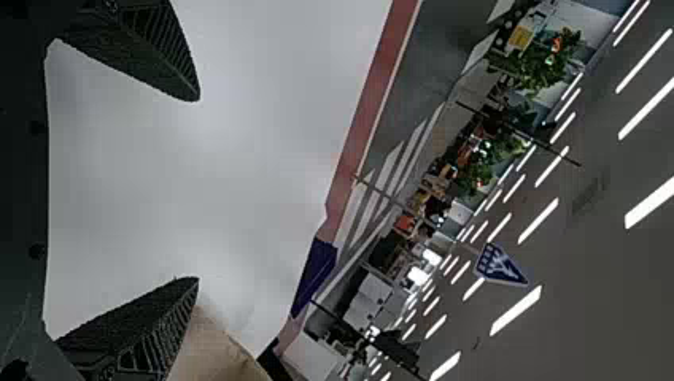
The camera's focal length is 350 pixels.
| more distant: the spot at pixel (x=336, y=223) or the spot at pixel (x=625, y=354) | The spot at pixel (x=336, y=223) |
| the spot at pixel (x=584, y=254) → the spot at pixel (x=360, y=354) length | 4.9 metres |
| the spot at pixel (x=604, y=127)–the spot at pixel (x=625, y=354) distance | 5.1 metres |
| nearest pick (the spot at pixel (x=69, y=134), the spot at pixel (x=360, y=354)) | The spot at pixel (x=69, y=134) |
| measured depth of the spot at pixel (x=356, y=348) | 7.3 metres |
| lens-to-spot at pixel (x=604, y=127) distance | 6.2 metres |
